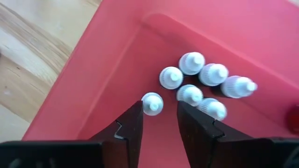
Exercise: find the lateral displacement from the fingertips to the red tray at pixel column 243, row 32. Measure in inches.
right: 3.4
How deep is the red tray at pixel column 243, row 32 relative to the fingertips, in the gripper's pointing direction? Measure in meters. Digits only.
0.066
